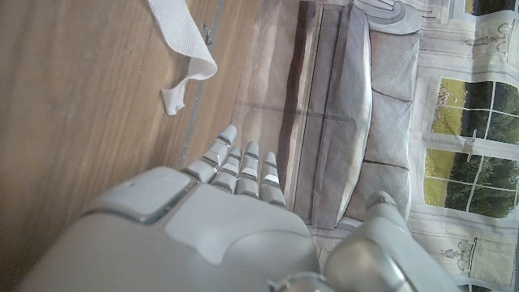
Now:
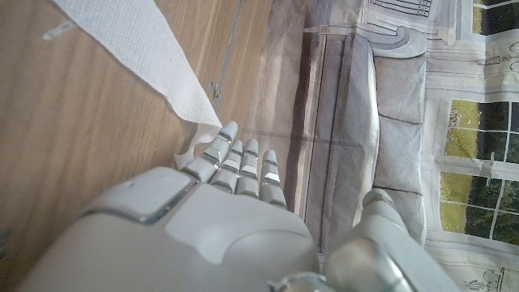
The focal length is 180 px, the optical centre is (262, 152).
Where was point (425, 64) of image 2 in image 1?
[418, 42]
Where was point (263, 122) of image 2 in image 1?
[256, 94]
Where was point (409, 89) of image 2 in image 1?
[402, 66]
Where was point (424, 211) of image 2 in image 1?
[410, 184]
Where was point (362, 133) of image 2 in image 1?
[355, 107]
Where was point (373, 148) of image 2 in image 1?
[365, 122]
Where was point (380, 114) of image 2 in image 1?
[373, 90]
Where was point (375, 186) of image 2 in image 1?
[365, 161]
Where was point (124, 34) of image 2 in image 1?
out of view
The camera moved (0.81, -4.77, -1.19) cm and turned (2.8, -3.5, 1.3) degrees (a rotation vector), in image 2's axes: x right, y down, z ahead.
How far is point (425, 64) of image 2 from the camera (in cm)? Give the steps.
In image 1: (418, 42)
Lens distortion: small, but non-square pixels can throw off triangulation
Depth by eye: about 53.8 cm
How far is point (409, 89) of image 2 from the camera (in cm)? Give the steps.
In image 1: (402, 66)
Lens distortion: small, but non-square pixels can throw off triangulation
Depth by eye: about 53.3 cm
